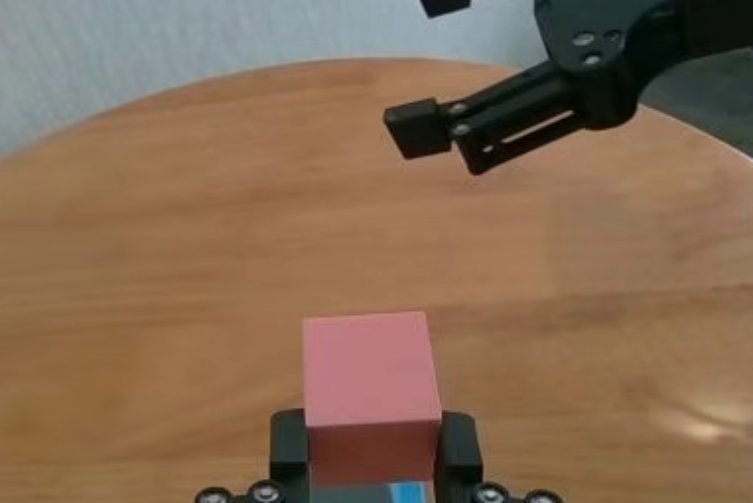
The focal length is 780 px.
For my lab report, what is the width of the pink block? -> around 1.2 inches
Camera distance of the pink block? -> around 7.0 inches
